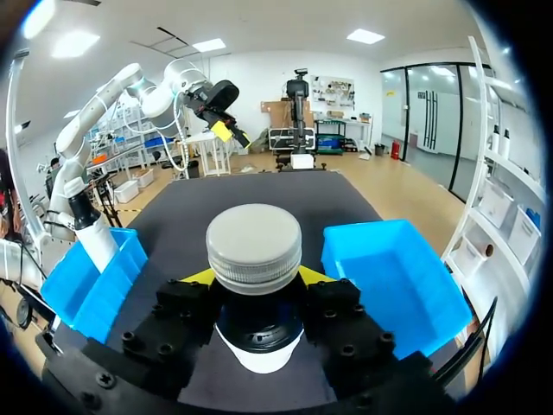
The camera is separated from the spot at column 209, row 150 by 333 centimetres.
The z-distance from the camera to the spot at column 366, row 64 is 314 centimetres.
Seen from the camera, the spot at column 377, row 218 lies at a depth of 39 centimetres.
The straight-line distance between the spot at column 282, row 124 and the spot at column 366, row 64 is 295 centimetres.
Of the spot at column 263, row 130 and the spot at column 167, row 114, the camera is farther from the spot at column 263, row 130.
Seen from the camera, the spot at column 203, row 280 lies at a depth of 9 centimetres.
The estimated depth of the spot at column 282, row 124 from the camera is 369 centimetres.
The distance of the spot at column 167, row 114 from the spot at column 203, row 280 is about 51 centimetres.
